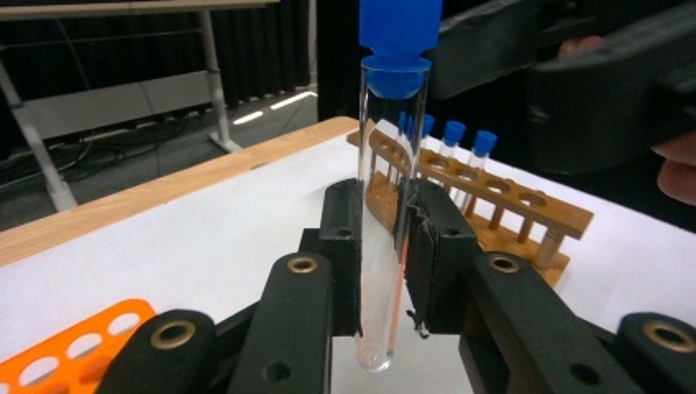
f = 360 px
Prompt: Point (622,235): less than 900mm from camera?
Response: yes

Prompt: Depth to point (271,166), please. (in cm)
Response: Close to 50.2cm.

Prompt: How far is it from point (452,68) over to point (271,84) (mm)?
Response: Approximately 2586mm.

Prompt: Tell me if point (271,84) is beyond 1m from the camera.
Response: yes

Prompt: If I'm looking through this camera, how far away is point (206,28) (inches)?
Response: The depth is 62.2in.

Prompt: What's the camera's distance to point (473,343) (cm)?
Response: Around 7.3cm.

